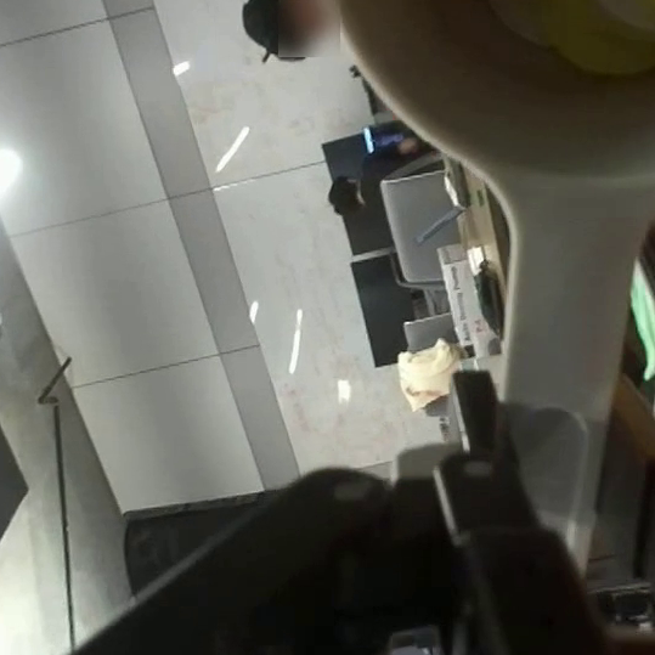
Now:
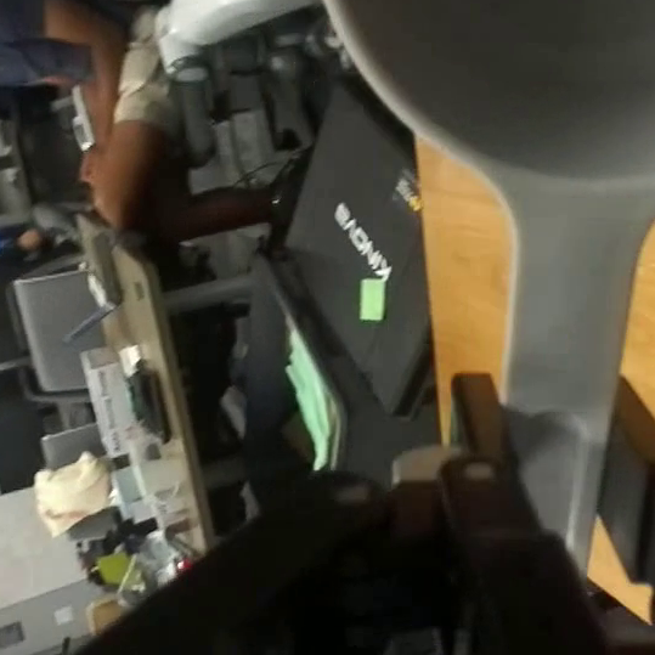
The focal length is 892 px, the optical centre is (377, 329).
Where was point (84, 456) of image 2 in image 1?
[439, 342]
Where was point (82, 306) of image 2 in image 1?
[437, 206]
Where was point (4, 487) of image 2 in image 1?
[378, 361]
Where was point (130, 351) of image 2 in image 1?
[476, 252]
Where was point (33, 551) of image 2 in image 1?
[401, 418]
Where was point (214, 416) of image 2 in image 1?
hidden
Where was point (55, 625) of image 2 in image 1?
hidden
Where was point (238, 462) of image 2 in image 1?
hidden
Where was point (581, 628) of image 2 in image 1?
on the gripper
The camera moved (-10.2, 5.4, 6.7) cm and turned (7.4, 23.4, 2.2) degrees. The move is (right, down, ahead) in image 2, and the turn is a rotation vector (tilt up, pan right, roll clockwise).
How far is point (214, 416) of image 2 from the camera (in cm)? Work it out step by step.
In image 1: hidden, so can't triangulate
Depth by eye ≈ 328.1 cm
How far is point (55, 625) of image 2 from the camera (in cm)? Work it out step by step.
In image 1: hidden, so can't triangulate
Depth by eye ≈ 611.4 cm
